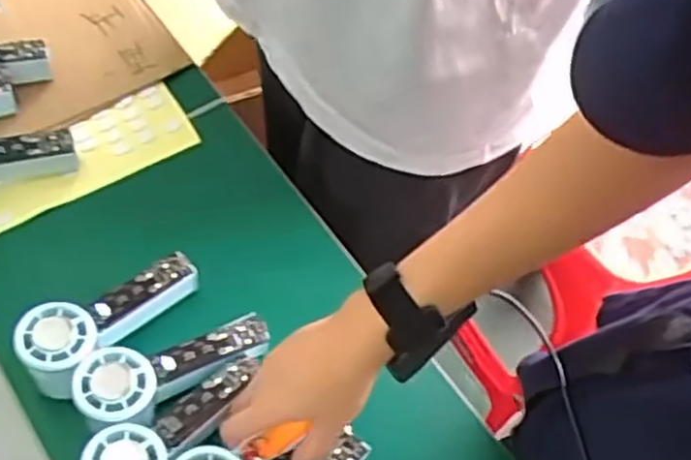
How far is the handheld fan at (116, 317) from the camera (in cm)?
57.7
